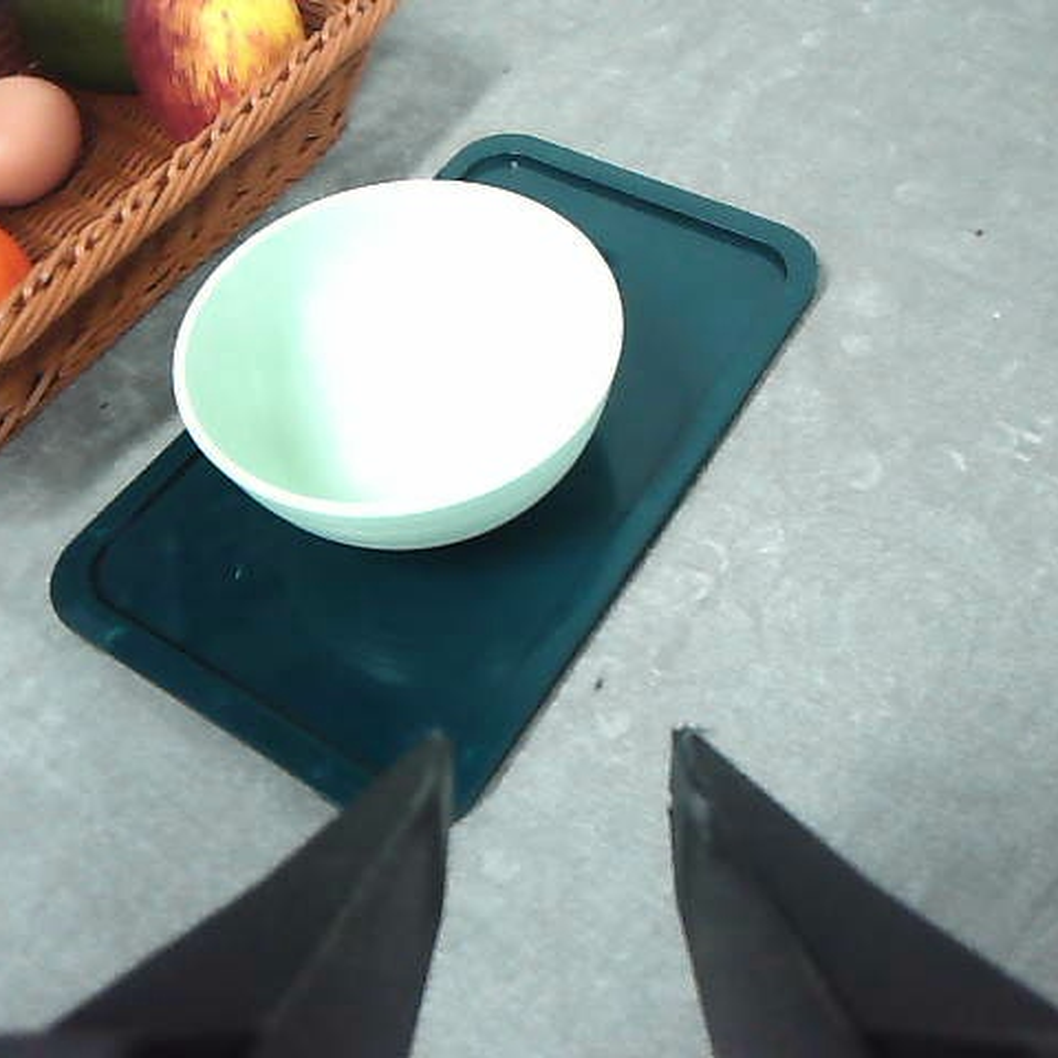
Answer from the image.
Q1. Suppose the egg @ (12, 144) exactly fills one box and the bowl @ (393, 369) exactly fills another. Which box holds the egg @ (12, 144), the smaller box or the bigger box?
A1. the smaller box

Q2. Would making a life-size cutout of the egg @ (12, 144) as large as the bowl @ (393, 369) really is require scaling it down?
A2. no

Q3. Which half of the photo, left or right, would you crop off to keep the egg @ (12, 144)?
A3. right

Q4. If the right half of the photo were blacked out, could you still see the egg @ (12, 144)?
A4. yes

